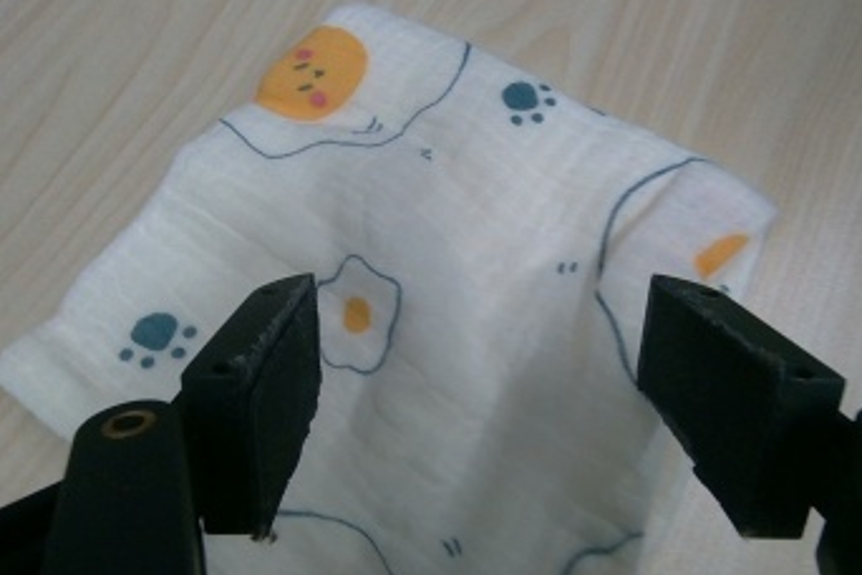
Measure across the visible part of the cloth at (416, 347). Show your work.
Real span ≈ 15.7 cm
Endpoints: (143, 215), (669, 470)
Apparent span = √((669 - 143)² + (470 - 215)²) = 585 px
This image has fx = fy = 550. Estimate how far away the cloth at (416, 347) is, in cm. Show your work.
Distance = focal length × real span / apparent span = 550 × 15.7 / 585 = 14.8 cm
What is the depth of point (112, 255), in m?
0.152
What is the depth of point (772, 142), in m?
0.160
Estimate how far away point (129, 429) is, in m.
0.065
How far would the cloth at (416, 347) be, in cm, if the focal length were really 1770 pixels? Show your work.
Distance = focal length × real span / apparent span = 1770 × 15.7 / 585 = 47.5 cm
